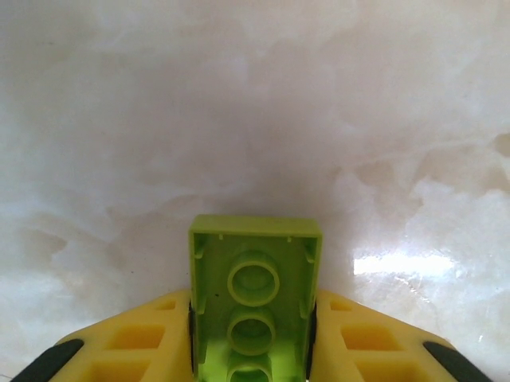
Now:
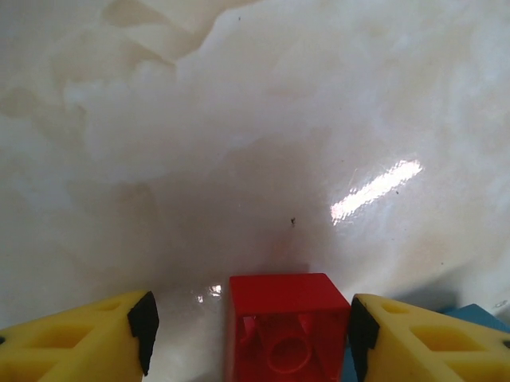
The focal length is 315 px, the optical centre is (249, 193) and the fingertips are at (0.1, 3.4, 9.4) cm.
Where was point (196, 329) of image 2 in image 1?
out of view
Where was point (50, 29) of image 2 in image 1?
[446, 130]
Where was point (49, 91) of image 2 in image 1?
[406, 176]
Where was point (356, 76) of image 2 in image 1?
out of view
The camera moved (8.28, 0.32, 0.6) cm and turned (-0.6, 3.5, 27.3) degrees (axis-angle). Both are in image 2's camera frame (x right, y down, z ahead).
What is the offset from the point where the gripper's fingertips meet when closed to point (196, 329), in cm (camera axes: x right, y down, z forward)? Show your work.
Same point in image 1: out of view, so can't triangulate
Estimated depth ≈ 10.5 cm
Right of the camera = (x - centre x) × depth / focal length = (196 - 249) × 10.5 / 315 = -1.8 cm
Down from the camera = (y - centre y) × depth / focal length = (329 - 193) × 10.5 / 315 = 4.5 cm
Offset = (right, down, depth) - fingertips = (-1.8, 4.5, 10.5) - (0.1, 3.4, 9.4) = (-1.9, 1.1, 1.1) cm
Is that point where the fingertips would close? maybe
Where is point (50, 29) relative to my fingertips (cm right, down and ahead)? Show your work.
Same point in image 1: (446, 130)
Lens distortion: small
Corrected for the turn = (446, 130) rotated by (0.6, -3.5, -27.3) degrees = (372, 52)
Disparity in x = 372 - 50 = 322 px
Pixels from centre = 372 - 249 = 123 px
Depth = (focal length × move right - pixels from centre × move ahead) / disparity = (315 × 8.28 - 123 × 0.6) / 322 = (2608.2 - 73.8) / 322 = 2534.4 / 322 = 7.9 cm
Right of the camera = (x - centre x) × depth / focal length = (50 - 249) × 7.9 / 315 = -5.0 cm
Down from the camera = (y - centre y) × depth / focal length = (29 - 193) × 7.9 / 315 = -4.1 cm
Offset = (right, down, depth) - fingertips = (-5.0, -4.1, 7.9) - (0.1, 3.4, 9.4) = (-5.1, -7.5, -1.5) cm
Is that point where the fingertips would close? no
